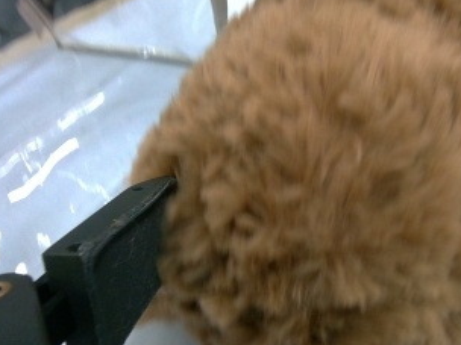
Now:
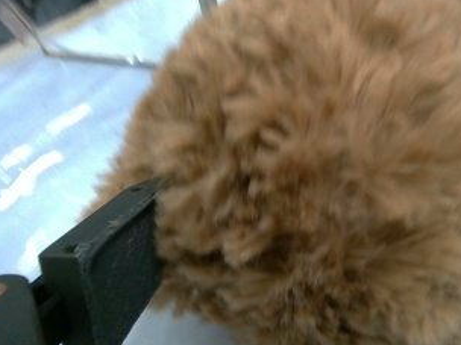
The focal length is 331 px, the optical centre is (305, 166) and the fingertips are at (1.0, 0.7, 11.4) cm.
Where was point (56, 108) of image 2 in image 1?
[71, 98]
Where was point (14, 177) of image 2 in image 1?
[36, 162]
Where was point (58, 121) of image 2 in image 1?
[74, 111]
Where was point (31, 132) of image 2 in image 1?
[49, 120]
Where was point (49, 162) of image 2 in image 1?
[67, 150]
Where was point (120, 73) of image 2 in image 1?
[132, 65]
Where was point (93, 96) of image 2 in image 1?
[105, 87]
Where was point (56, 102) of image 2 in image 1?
[71, 93]
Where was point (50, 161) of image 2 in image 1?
[69, 149]
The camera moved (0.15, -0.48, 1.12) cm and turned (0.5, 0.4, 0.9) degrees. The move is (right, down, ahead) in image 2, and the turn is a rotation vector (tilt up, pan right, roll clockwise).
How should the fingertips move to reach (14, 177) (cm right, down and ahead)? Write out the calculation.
Match in image 1: (36, 162)
Lens distortion: small
Without the rotation = (36, 162) rotated by (-0.5, -0.4, -0.9) degrees = (32, 169)
Parallax in x = 32 - 14 = 18 px
Pixels from centre = 32 - 305 = -273 px
Depth = (focal length * move right - pixels from centre * move ahead) / parallax = (331 * 0.15 - (-273) * 1.12) / 18 = (49.65 - (-305.76)) / 18 = 355.41 / 18 = 19.7 cm
Right of the camera ~ -17.5 cm
Down from the camera ~ 0.7 cm
Offset = (right, down, depth) - fingertips = (-17.5, 0.7, 19.7) - (1.0, 0.7, 11.4) = (-18.5, 0.0, 8.3) cm
Between the fingers? no
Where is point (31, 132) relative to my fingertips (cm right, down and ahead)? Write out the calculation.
Match in image 1: (49, 120)
Lens distortion: small
Without the rotation = (49, 120) rotated by (-0.5, -0.4, -0.9) degrees = (45, 127)
Parallax in x = 45 - 31 = 14 px
Pixels from centre = 45 - 305 = -260 px
Depth = (focal length * move right - pixels from centre * move ahead) / parallax = (331 * 0.15 - (-260) * 1.12) / 14 = (49.65 - (-291.2)) / 14 = 340.85 / 14 = 24.3 cm
Right of the camera ~ -20.4 cm
Down from the camera ~ -2.6 cm
Offset = (right, down, depth) - fingertips = (-20.4, -2.6, 24.3) - (1.0, 0.7, 11.4) = (-21.4, -3.3, 12.9) cm
Between the fingers? no
